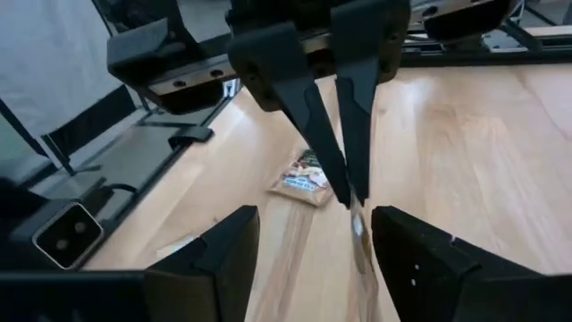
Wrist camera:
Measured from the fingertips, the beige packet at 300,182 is 180 millimeters away.
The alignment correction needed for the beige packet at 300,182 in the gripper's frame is 3 millimeters to the right and 65 millimeters down.
